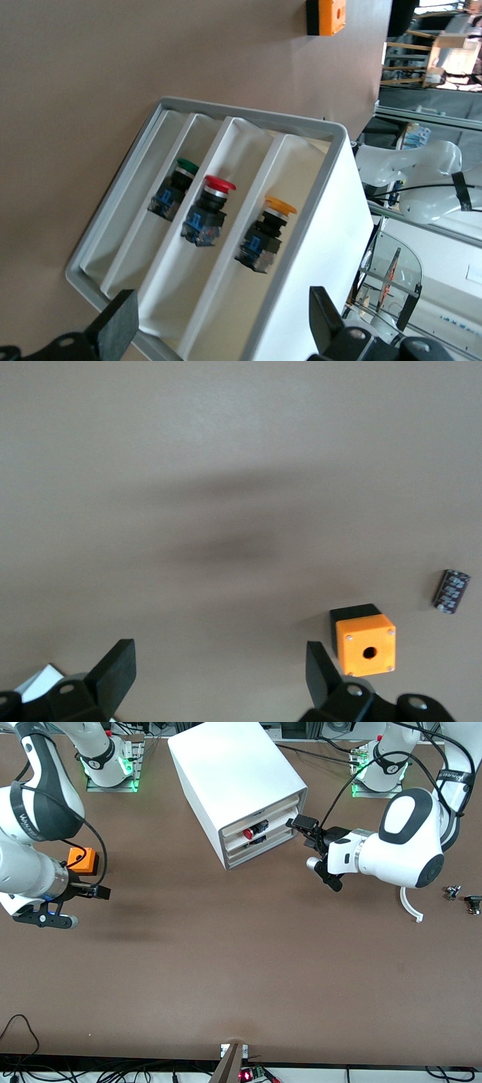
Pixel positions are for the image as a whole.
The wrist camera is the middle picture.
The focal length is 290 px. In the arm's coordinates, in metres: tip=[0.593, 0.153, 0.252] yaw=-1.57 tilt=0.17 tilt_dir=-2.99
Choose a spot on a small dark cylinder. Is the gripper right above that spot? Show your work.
Small dark cylinder: pixel (450, 590)
Spot straight below the gripper: (228, 534)
Error right in the image ≈ 0.326 m
Error up in the image ≈ -0.087 m
Image right, in the arm's axes = (cos(yaw), sin(yaw)) = (cos(-1.57), sin(-1.57)) = (0.001, -1.000)
Image up, in the arm's axes = (-sin(yaw), cos(yaw)) = (1.000, 0.001)
Move = error right · image right + error up · image up = 0.326 · (0.001, -1.000) + (-0.087) · (1.000, 0.001) = (-0.087, -0.326) m
New position = tip + move = (0.593, 0.153) + (-0.087, -0.326) = (0.506, -0.173) m
Length of the move = √((-0.087)² + (-0.326)²) = 0.337 m
Lined up (within 0.02 m)? 0.337 ≥ 0.02, so no
